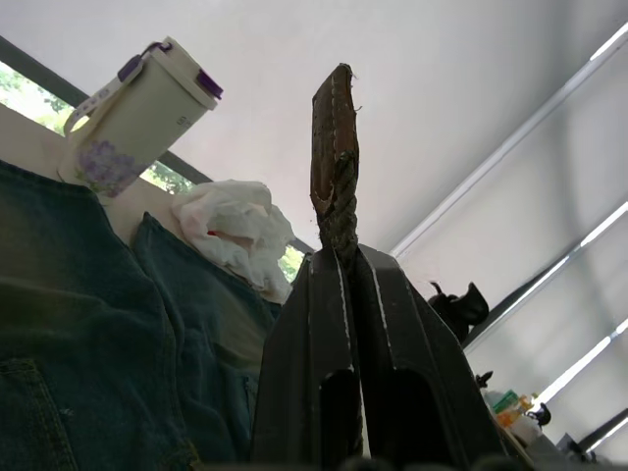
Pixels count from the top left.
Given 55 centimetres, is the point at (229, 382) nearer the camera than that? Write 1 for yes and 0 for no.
1

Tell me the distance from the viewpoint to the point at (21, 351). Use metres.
0.219 metres

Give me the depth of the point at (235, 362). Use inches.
15.0 inches

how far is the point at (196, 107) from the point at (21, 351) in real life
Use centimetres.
29.5 centimetres

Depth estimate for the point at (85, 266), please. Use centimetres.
31.7 centimetres

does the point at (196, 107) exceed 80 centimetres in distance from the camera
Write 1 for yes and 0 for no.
0

